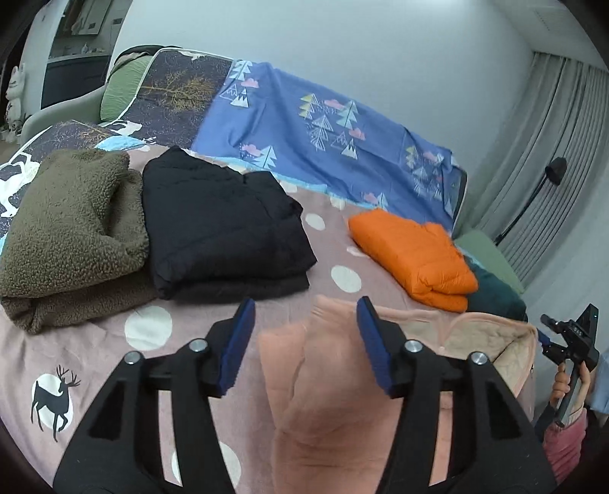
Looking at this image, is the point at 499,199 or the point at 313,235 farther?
the point at 499,199

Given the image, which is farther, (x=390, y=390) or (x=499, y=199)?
(x=499, y=199)

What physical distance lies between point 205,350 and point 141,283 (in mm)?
245

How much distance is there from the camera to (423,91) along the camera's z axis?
1061 mm

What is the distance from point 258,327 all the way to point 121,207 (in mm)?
259

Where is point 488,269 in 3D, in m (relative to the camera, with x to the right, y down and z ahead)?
(1.032, 0.166, 1.002)

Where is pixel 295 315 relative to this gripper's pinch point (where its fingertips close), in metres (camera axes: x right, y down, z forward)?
(-0.013, 0.076, 0.197)

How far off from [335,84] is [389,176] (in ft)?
1.879

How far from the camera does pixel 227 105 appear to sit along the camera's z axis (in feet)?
2.902

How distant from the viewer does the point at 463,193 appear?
125.3 cm

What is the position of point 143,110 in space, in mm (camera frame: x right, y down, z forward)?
(-793, -643, 809)

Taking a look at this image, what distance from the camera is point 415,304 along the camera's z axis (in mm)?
454

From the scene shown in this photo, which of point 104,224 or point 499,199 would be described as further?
point 499,199

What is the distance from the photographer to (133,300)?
236mm

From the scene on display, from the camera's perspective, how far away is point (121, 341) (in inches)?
7.95

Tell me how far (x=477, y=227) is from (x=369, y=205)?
1012 mm

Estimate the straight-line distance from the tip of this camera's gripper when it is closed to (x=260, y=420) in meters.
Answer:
0.177

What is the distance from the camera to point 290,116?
97.4 cm

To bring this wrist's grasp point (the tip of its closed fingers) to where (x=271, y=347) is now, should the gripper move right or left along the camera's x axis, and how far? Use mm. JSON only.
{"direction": "left", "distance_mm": 34}

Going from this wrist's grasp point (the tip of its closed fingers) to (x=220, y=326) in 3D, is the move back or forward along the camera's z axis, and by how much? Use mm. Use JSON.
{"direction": "back", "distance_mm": 43}

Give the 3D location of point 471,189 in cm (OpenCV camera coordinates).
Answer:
(120.1, -36.7, 133.9)

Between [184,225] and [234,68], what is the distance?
1.033 m

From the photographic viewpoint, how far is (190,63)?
814 millimetres

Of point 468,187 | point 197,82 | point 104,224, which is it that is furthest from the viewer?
point 468,187

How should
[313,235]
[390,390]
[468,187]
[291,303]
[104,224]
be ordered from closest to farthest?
1. [390,390]
2. [104,224]
3. [291,303]
4. [313,235]
5. [468,187]

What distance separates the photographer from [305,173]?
101.4 centimetres

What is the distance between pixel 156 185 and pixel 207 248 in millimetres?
167
